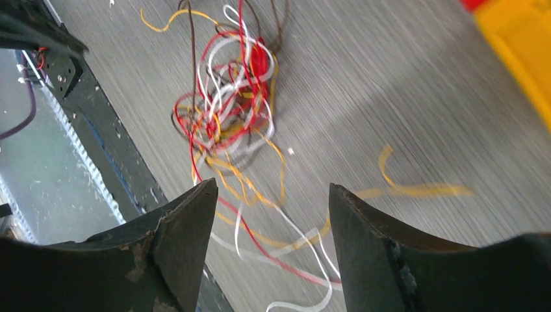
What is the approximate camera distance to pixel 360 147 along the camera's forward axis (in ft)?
0.73

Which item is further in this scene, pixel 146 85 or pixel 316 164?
pixel 146 85

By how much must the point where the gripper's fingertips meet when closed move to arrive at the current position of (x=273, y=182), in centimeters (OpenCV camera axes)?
(0.0, 0.8, 12.3)

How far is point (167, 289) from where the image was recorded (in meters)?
0.08

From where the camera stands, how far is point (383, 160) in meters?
0.22

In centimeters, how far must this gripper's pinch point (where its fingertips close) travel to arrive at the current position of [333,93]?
11.1

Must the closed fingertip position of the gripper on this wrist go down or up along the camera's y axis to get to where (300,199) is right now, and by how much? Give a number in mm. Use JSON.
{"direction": "down", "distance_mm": 23}

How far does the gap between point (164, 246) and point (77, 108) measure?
0.43m

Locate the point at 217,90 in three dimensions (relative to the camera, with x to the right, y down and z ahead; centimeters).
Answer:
(-5.7, -6.3, 26.9)

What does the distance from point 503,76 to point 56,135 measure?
0.58 metres

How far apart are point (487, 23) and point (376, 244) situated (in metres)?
0.14

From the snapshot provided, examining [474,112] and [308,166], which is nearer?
[474,112]

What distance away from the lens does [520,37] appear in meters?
0.13

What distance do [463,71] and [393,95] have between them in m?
0.04

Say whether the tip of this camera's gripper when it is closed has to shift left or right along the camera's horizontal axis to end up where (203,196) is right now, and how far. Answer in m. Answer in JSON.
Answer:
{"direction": "left", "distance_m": 0.029}

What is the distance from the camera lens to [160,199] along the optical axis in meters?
0.37

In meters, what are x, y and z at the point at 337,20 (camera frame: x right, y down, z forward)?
(0.045, -0.102, 0.210)

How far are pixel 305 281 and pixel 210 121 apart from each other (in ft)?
0.61

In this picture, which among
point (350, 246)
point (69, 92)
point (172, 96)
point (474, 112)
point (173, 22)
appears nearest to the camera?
point (350, 246)

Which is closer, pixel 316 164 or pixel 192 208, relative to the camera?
pixel 192 208

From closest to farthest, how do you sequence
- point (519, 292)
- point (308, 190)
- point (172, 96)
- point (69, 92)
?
point (519, 292), point (308, 190), point (172, 96), point (69, 92)

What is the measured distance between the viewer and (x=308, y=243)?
10.61 inches

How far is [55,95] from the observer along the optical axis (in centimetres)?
42.7

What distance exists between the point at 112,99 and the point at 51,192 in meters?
0.29

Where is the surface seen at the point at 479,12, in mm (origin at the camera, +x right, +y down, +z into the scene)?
(103, -74, 142)

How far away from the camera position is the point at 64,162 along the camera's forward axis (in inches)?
18.35

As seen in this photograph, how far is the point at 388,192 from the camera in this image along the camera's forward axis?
22.1cm
